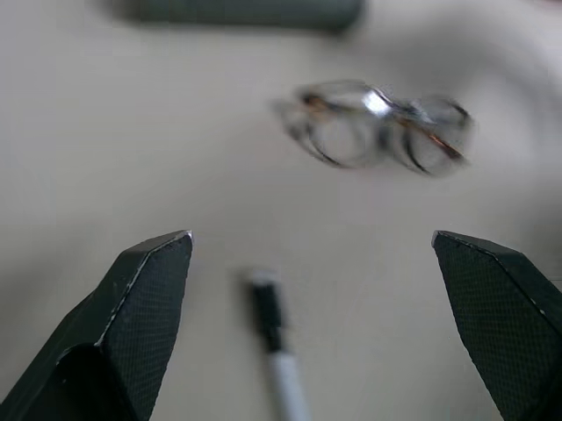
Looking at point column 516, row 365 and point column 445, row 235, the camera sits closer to point column 516, row 365.
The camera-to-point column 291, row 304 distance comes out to 167 mm.
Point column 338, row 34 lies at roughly 252 mm from the camera.
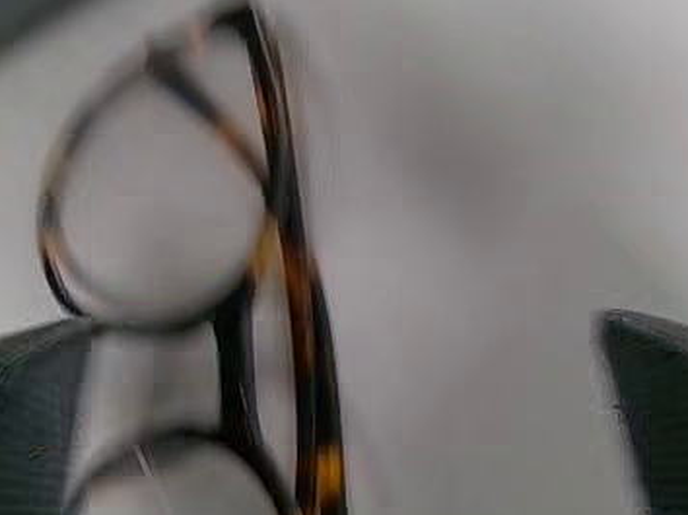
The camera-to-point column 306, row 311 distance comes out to 134 mm.
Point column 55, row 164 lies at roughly 138 mm from the camera.
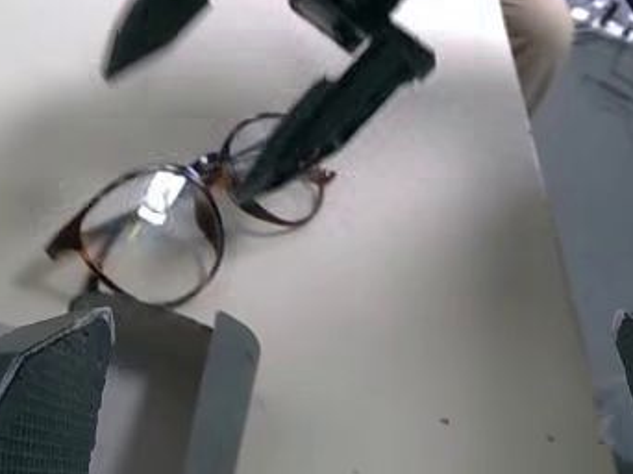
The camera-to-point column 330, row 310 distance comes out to 262 mm.
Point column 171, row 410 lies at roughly 215 mm from the camera.
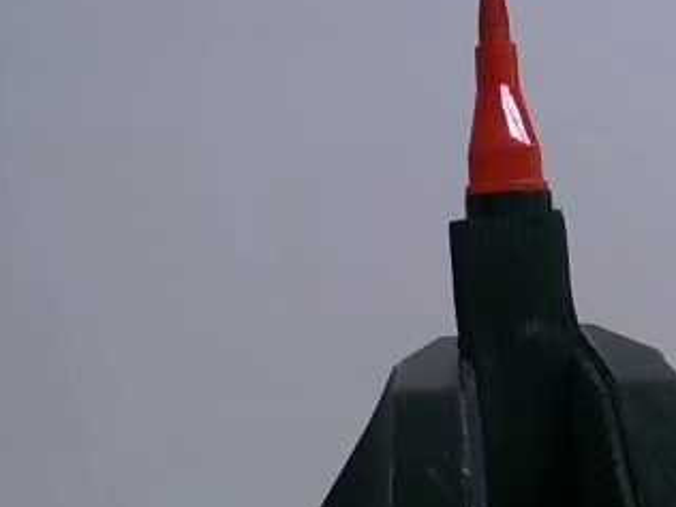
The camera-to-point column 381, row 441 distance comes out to 73 mm.
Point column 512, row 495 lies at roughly 86 mm from the camera.
